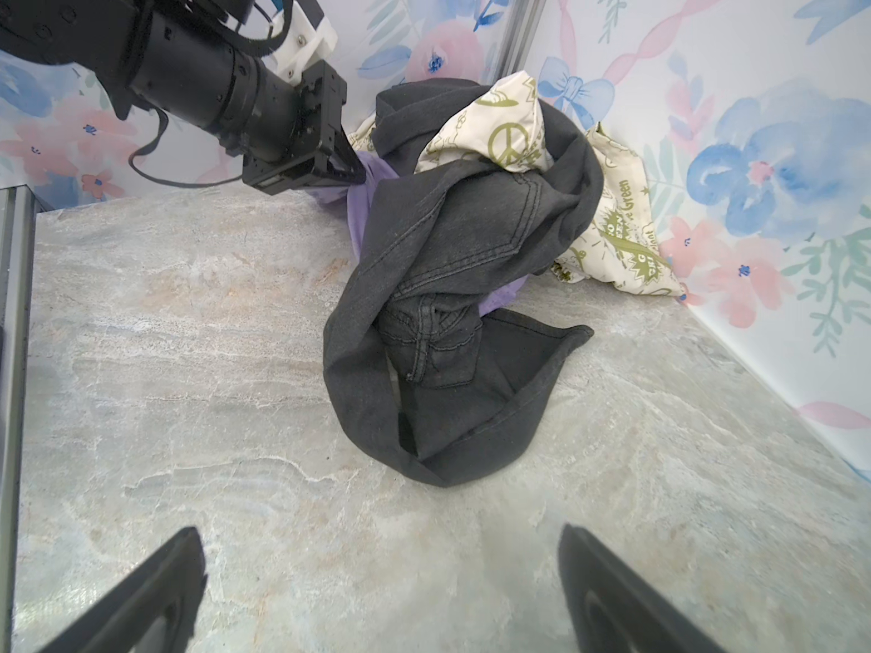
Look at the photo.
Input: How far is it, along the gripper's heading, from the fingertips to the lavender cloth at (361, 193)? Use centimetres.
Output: The forward distance from the fingertips along the gripper's axis to the lavender cloth at (361, 193) is 34 cm.
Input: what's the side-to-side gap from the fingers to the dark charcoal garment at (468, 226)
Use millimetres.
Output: The lateral move that lines the hand up with the dark charcoal garment at (468, 226) is 66 mm to the right.
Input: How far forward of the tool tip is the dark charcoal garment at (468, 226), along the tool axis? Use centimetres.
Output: The fingertips would come level with the dark charcoal garment at (468, 226) after a forward move of 22 cm.
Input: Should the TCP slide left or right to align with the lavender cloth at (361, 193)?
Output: Horizontally, the lavender cloth at (361, 193) is offset from the gripper to the left.
